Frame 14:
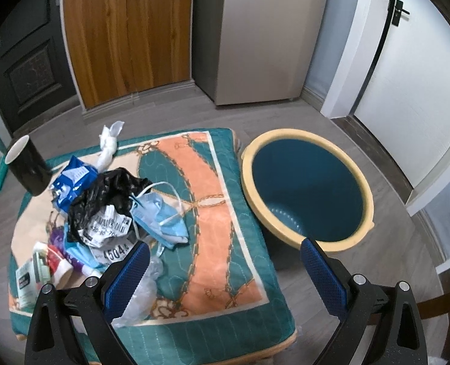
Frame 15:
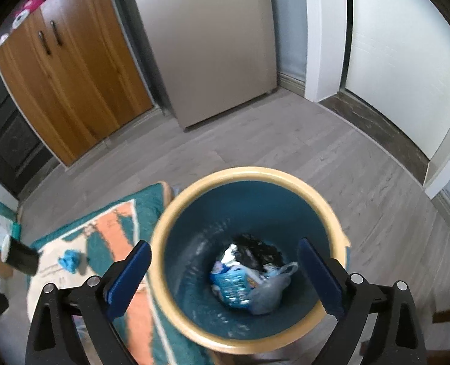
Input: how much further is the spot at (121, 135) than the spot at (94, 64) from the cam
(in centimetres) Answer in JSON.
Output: {"value_cm": 32.5}
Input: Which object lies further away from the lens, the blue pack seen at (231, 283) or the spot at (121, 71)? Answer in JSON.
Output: {"value": "spot at (121, 71)"}
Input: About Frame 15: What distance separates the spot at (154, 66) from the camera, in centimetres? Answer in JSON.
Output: {"value_cm": 57.7}
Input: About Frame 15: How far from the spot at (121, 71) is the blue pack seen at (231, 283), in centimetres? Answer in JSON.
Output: {"value_cm": 91.8}
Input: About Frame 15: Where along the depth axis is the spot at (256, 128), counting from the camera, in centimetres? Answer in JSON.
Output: {"value_cm": 75.2}
